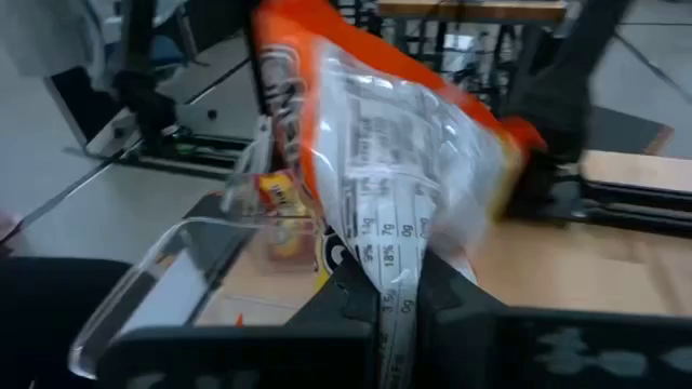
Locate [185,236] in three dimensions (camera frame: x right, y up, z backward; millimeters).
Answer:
(-161, -44, -353)

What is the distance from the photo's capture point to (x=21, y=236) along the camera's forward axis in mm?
1683

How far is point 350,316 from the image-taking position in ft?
0.196

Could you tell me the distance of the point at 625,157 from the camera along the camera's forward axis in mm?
571

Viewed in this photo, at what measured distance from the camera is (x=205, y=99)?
9.135 ft

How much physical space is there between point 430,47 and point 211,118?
1.784m

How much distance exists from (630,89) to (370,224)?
3.552 metres

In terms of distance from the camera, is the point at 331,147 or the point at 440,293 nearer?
the point at 440,293

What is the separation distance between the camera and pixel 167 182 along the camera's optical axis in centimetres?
198.8

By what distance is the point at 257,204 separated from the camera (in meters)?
0.451

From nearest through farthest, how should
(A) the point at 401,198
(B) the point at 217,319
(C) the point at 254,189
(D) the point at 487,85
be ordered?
(A) the point at 401,198, (B) the point at 217,319, (C) the point at 254,189, (D) the point at 487,85

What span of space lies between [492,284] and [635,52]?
4190 mm

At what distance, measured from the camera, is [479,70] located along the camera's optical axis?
2420 millimetres

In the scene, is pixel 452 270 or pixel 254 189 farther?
pixel 254 189

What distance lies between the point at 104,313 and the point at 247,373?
30.7cm

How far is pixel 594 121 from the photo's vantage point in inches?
93.24

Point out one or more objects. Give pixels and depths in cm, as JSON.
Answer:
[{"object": "orange-and-white noodle packet", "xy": [378, 141], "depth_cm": 9.7}]

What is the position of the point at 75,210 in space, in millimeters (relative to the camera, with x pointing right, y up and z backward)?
(-1414, -94, -1823)
